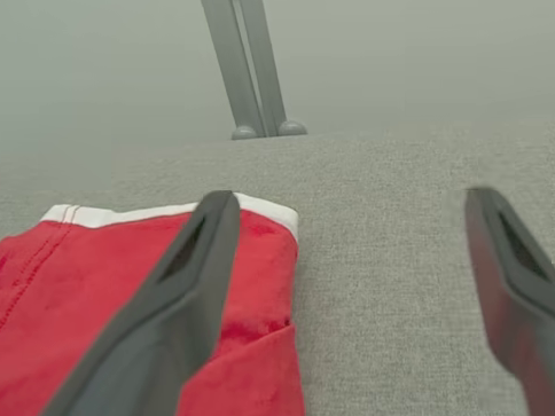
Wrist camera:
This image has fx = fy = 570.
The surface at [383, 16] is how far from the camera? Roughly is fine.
698 mm
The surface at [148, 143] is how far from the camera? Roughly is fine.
869 mm
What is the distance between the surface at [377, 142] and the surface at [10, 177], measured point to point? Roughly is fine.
315 mm
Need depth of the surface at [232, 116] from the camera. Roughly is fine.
824 mm
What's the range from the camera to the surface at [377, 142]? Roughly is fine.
430 mm
